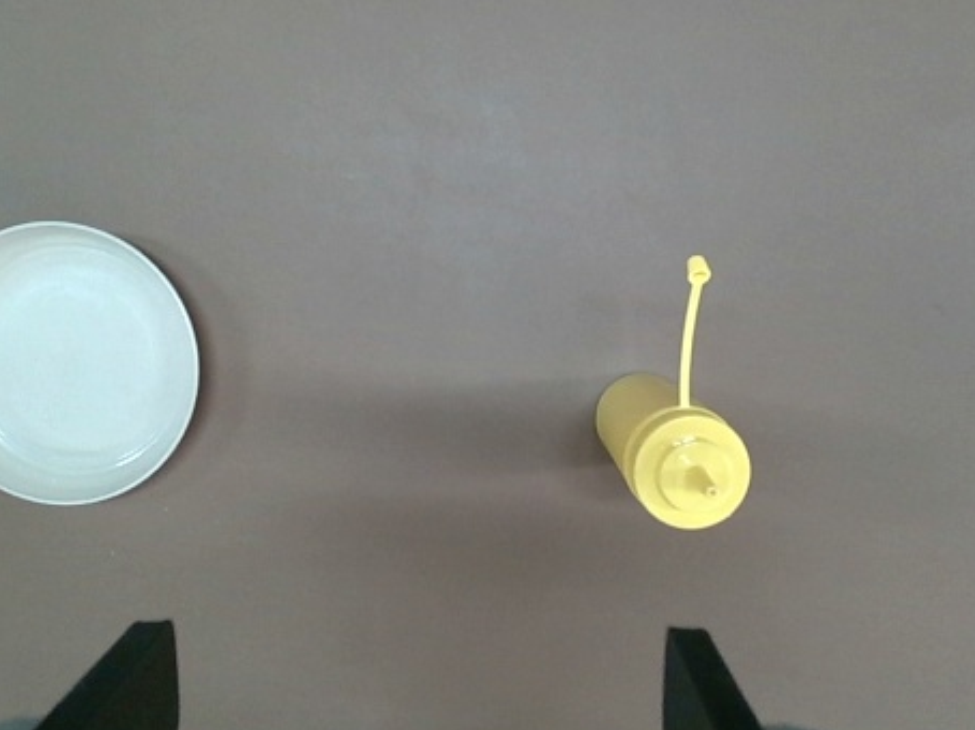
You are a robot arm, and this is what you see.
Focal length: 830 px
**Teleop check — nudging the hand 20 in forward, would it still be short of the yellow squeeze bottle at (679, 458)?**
No.

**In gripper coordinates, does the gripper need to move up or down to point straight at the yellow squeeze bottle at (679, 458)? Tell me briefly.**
Shift down.

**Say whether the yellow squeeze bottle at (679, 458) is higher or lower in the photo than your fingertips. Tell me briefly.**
The yellow squeeze bottle at (679, 458) is higher in the photo.

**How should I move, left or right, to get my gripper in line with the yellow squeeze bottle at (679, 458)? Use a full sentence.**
The yellow squeeze bottle at (679, 458) lies to the gripper's right.

